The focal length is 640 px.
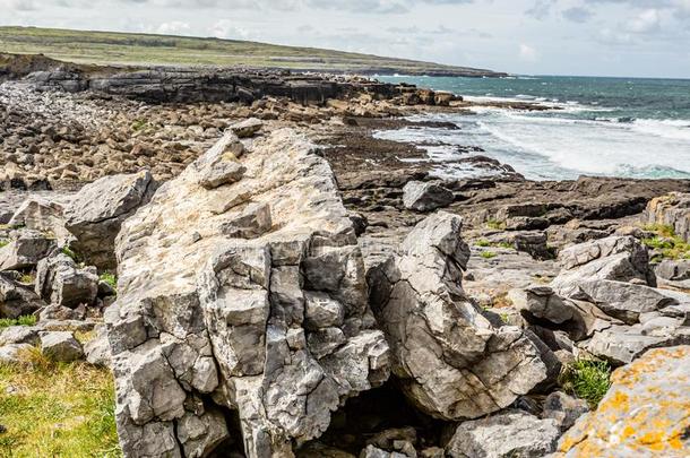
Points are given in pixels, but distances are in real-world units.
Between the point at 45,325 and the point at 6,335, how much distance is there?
0.85m

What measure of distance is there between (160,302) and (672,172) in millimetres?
50089

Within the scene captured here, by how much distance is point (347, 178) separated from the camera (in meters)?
39.6

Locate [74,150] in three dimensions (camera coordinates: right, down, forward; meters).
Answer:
(-18.42, -5.31, 43.81)

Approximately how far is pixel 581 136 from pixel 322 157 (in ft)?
212

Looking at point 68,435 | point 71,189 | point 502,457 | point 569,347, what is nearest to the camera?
point 502,457

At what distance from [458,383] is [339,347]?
5.58 feet

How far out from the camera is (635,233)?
27.8 meters

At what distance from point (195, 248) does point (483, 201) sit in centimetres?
2827

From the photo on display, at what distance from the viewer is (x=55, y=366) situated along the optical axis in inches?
475

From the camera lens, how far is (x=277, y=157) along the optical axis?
12703mm

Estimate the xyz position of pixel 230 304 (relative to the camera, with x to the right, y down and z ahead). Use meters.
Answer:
(-1.37, 0.91, 7.71)

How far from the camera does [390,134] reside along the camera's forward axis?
69562 millimetres

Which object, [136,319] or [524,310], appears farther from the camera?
[524,310]

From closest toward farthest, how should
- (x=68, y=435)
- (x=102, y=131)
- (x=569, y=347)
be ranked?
1. (x=68, y=435)
2. (x=569, y=347)
3. (x=102, y=131)

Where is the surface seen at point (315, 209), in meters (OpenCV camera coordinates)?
(-0.48, -0.31, 10.25)

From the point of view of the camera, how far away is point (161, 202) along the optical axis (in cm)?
1266

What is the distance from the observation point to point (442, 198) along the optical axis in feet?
117

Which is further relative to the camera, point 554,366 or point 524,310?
point 524,310

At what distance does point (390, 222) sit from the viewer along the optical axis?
3256 cm

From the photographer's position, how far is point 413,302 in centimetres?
907

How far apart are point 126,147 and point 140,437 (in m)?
41.2

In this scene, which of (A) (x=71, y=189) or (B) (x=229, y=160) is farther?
(A) (x=71, y=189)
